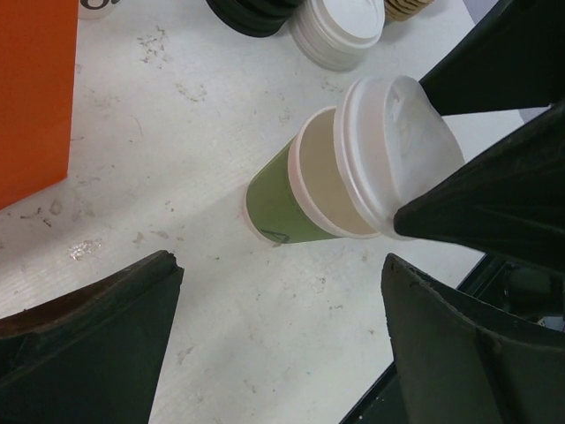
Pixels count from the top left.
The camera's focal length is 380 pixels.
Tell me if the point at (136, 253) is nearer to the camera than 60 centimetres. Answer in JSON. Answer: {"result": true}
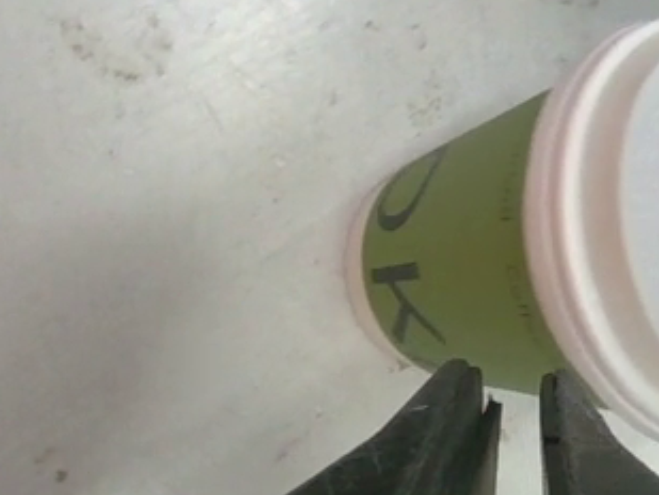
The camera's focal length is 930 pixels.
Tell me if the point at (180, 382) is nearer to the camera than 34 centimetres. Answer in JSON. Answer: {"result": true}
